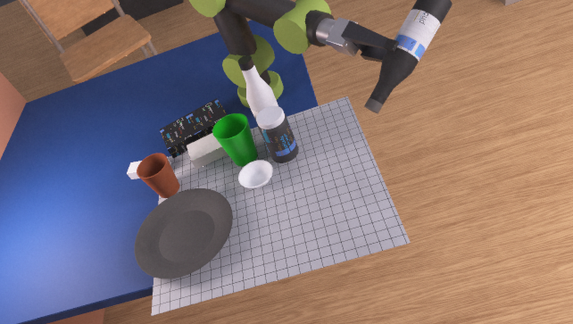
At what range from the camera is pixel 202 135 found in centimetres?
114.2

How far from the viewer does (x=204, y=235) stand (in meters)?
0.937

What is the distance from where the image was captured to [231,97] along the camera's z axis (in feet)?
4.121

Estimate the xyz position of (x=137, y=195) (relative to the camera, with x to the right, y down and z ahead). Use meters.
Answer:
(-0.369, 0.084, 1.091)

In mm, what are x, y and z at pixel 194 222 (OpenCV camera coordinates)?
(-203, 133, 970)

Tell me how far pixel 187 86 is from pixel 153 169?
398 mm

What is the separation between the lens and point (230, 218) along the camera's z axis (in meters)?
0.925

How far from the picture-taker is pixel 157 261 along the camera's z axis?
36.09 inches

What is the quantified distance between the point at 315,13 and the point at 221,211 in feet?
1.539

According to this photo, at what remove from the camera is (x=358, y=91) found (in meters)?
2.157

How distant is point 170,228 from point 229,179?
174 millimetres

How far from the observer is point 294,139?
3.271 ft

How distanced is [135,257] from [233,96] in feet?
1.758

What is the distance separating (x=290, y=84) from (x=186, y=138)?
316 millimetres

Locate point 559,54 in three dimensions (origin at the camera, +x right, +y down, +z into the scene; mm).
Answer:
(1134, -449, 1947)

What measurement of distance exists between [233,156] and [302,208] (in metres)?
0.215

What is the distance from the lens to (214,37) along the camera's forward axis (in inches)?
59.90

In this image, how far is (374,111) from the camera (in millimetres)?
851
